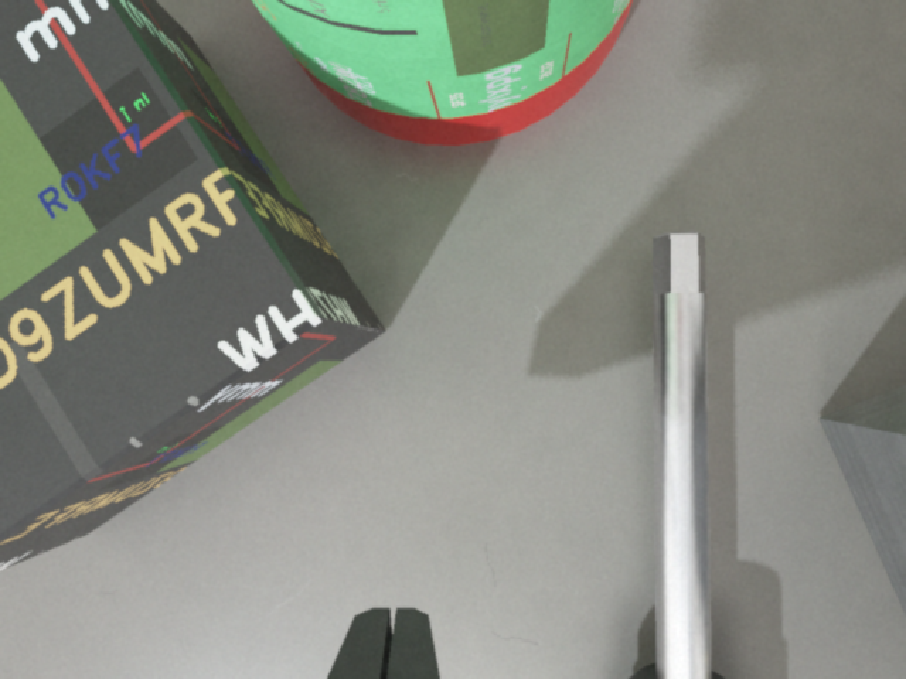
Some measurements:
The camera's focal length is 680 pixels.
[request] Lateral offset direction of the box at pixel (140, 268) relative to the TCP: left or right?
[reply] left
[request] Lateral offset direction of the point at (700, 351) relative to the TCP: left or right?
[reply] right
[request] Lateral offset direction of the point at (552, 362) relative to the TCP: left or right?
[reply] right
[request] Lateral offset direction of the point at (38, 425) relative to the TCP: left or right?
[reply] left
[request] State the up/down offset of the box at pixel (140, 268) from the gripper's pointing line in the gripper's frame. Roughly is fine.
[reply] up: 0.04 meters
